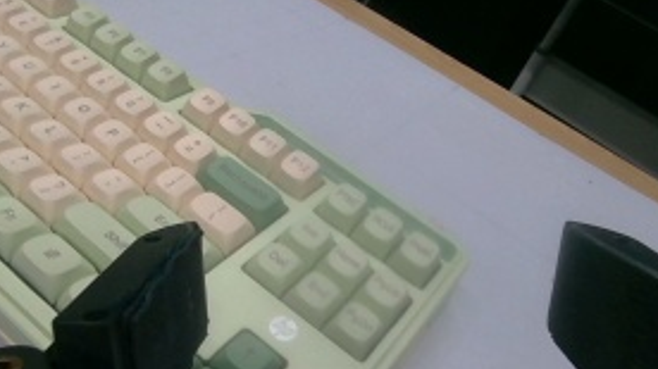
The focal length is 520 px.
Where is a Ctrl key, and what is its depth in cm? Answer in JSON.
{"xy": [48, 263], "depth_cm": 17.0}
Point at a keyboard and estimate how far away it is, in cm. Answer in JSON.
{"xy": [34, 141], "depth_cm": 20.6}
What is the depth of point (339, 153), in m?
0.317
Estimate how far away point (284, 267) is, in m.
0.196
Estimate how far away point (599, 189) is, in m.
0.388
